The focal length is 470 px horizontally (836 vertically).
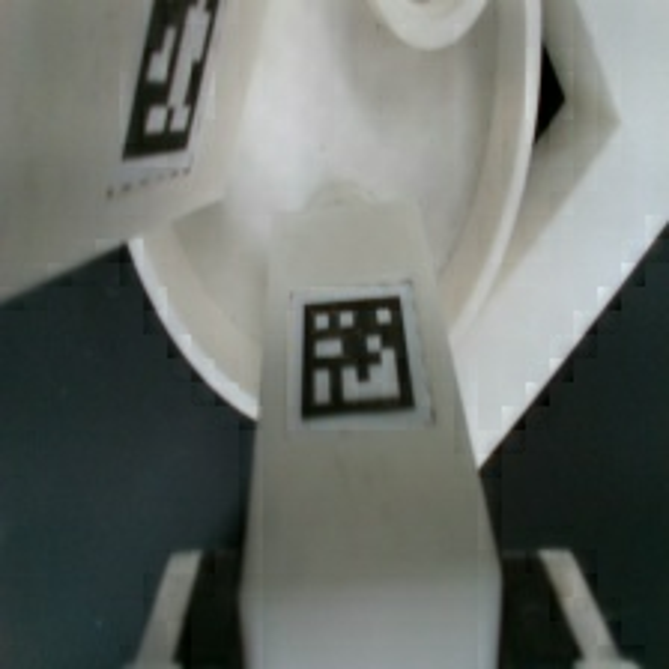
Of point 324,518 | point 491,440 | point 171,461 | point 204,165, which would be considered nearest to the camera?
point 324,518

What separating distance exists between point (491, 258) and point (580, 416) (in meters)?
0.067

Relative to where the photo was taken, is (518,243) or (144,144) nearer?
(144,144)

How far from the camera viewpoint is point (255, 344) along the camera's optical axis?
0.430 ft

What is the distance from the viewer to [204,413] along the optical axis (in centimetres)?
15.8

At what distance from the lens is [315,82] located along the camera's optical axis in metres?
0.129

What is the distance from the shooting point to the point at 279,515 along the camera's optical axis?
0.210 feet

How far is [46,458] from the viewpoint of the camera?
0.161 m

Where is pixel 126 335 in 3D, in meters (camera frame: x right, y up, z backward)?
(-0.069, -0.001, -0.153)

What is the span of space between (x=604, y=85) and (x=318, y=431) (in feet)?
0.292

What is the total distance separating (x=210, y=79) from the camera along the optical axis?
0.096 metres

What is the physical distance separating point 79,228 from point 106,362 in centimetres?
9.6

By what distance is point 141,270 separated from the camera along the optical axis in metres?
0.116

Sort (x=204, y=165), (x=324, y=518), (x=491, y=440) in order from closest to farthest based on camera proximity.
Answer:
(x=324, y=518) < (x=204, y=165) < (x=491, y=440)

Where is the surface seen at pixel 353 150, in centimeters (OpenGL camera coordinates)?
(0.4, 2.8, -13.2)

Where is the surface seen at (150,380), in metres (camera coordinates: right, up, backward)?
(-0.062, -0.010, -0.156)

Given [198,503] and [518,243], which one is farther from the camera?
[198,503]

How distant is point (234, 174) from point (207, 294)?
21 mm

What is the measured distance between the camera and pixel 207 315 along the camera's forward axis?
0.414 ft

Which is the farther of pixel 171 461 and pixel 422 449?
pixel 171 461

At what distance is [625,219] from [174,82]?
0.106m

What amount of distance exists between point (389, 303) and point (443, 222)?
0.176 feet

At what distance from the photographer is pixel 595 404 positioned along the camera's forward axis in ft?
0.525
